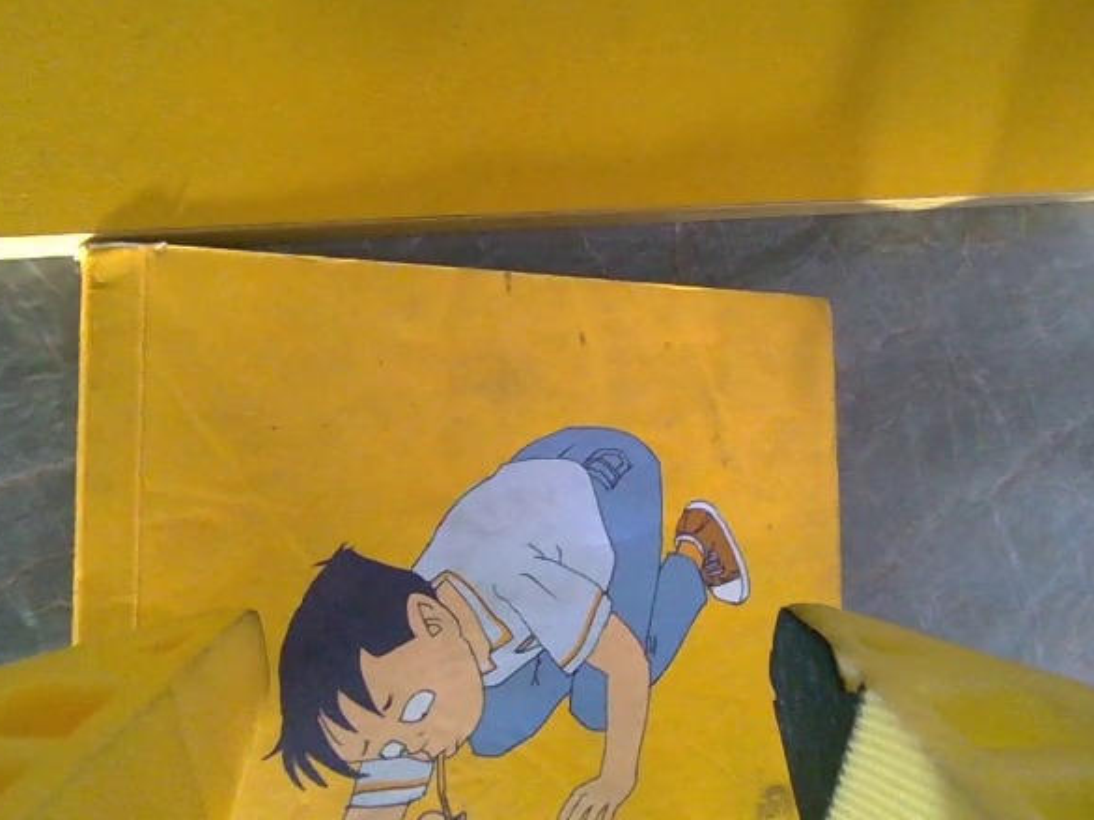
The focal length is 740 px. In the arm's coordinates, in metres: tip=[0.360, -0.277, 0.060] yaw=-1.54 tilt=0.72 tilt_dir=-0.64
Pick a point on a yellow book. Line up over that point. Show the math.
Yellow book: at (518, 512)
Where the gripper would land: (422, 600)
Gap right in the image: about 0.017 m
Gap up in the image: about 0.013 m
Image right, in the arm's axes = (cos(yaw), sin(yaw)) = (cos(-1.54), sin(-1.54)) = (0.031, -1.000)
Image up, in the arm's axes = (-sin(yaw), cos(yaw)) = (1.000, 0.031)
Move = gap right * image right + gap up * image up = 0.017 * (0.031, -1.000) + 0.013 * (1.000, 0.031) = (0.014, -0.017) m
Goal = tip + move = (0.360, -0.277) + (0.014, -0.017) = (0.374, -0.294) m
Distance to move = sqrt(0.014^2 + (-0.017)^2) = 0.022 m
Already lined up (within 0.02 m)? 0.022 >= 0.02, so no
